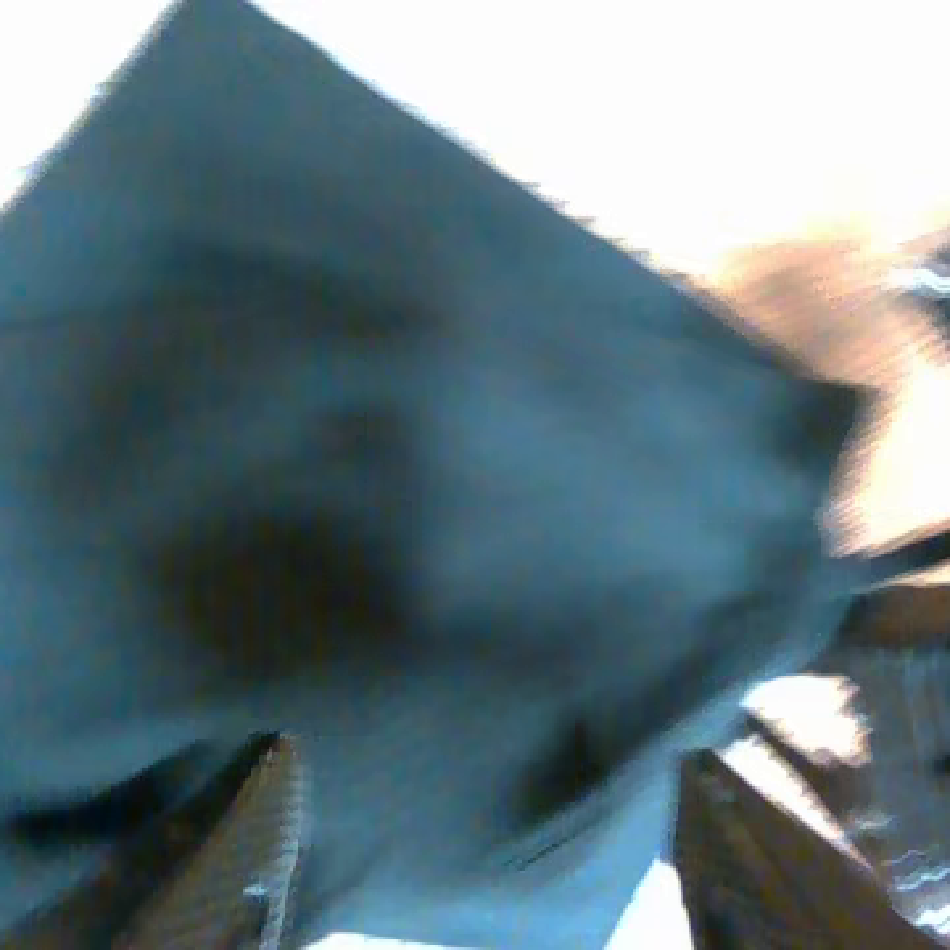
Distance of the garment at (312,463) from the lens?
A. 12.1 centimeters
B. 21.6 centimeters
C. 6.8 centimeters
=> B.
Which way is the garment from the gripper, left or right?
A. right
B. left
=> B.
